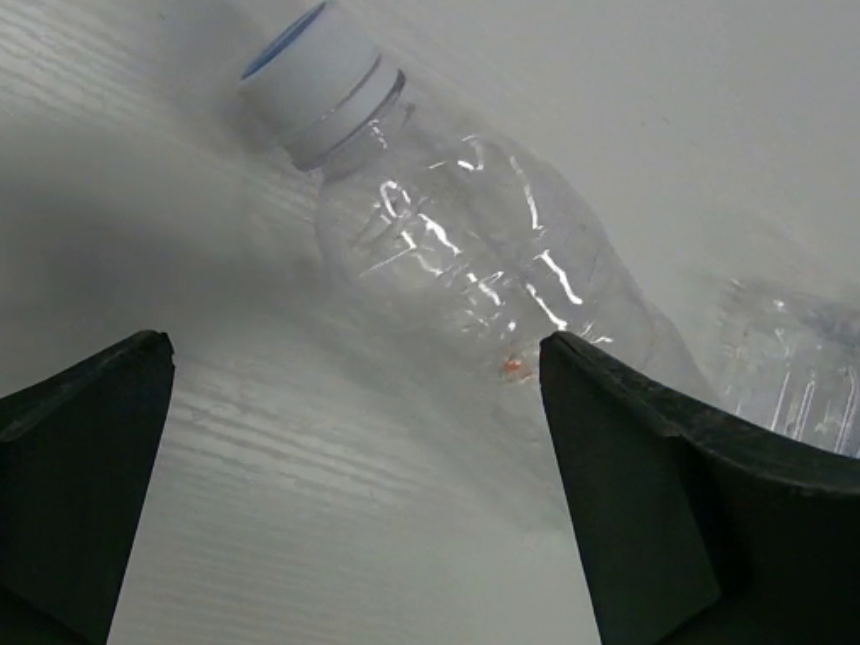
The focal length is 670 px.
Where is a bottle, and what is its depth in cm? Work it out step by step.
Pixel: (462, 235)
Endpoints: (402, 328), (533, 156)
Span in pixels = √((533 - 402)² + (328 - 156)²) = 216 px
True span ≈ 6.9 cm
Distance = focal length · true span / span in pixels = 670 · 6.9 / 216 = 21.4 cm
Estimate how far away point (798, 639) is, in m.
0.06
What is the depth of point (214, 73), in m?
0.16
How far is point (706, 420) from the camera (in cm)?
9.3
